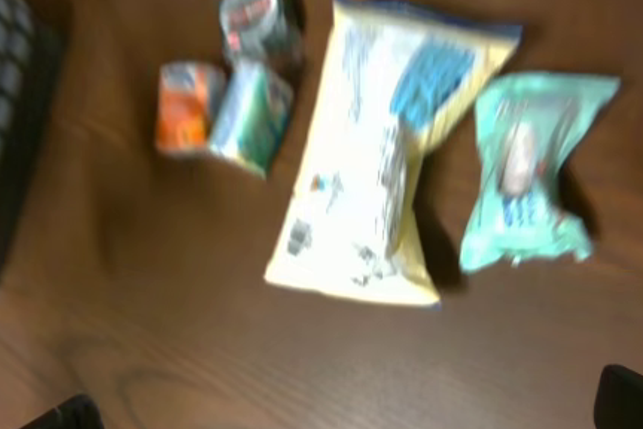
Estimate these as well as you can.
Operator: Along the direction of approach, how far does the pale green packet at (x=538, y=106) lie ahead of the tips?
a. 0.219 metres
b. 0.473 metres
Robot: a
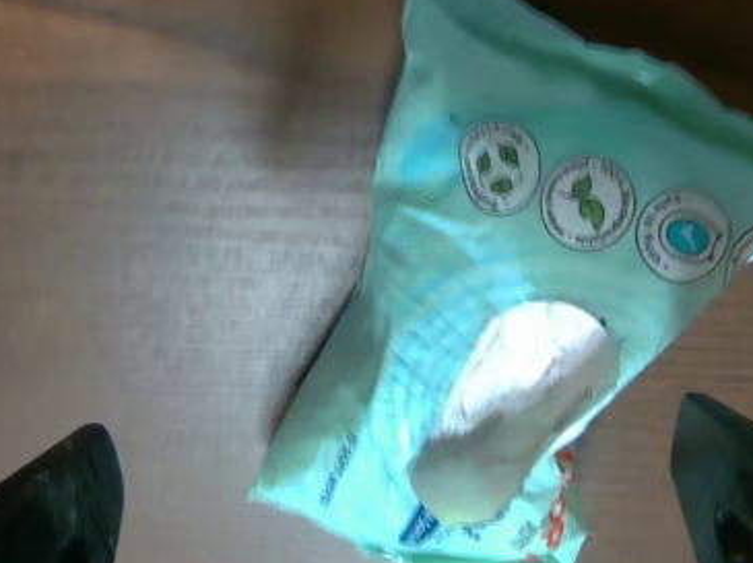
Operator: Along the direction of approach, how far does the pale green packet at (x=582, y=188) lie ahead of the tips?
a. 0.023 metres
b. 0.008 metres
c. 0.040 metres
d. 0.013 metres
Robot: a
